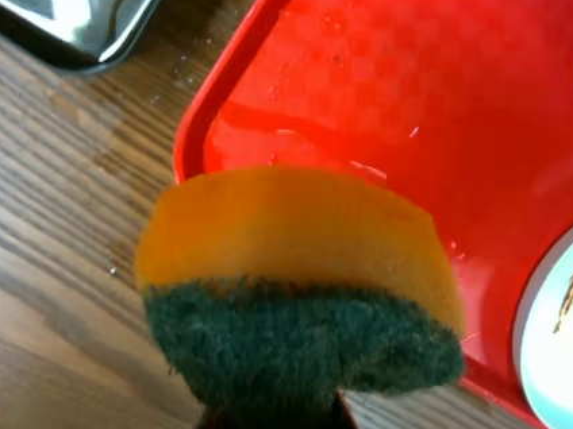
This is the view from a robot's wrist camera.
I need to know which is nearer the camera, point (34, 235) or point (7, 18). The nearer one is point (7, 18).
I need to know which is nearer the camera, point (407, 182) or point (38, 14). The nearer one is point (38, 14).
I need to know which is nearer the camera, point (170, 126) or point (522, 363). The nearer one is point (170, 126).
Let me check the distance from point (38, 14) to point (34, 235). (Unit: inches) It comes to 4.2 inches.
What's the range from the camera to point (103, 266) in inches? 9.2 inches or so.
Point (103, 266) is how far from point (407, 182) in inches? About 6.8 inches.
